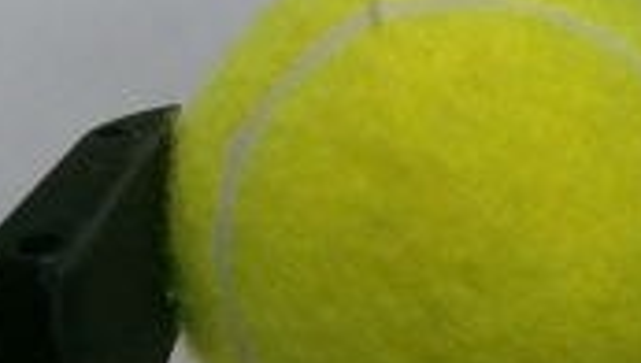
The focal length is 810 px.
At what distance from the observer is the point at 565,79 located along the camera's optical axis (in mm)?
79

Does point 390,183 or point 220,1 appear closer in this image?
point 390,183

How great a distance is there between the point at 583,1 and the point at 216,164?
4.3 cm

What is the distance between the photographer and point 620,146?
78 millimetres

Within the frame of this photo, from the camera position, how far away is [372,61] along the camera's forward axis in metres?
0.081

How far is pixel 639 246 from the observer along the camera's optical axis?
0.078m

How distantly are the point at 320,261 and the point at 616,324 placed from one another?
0.100 ft

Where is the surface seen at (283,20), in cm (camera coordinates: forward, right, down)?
(8.9, -0.4, -1.7)

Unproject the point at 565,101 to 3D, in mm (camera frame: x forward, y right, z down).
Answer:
(79, 24, -8)

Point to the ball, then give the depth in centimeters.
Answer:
(468, 231), 7.7 centimeters

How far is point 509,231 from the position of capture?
76mm

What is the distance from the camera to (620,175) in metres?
0.078

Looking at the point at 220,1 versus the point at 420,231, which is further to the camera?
the point at 220,1

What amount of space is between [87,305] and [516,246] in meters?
0.042

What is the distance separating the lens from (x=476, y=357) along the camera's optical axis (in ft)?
0.255

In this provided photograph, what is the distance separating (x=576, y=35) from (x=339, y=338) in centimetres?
4.0

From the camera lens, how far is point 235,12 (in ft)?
0.752

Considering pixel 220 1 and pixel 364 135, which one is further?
pixel 220 1
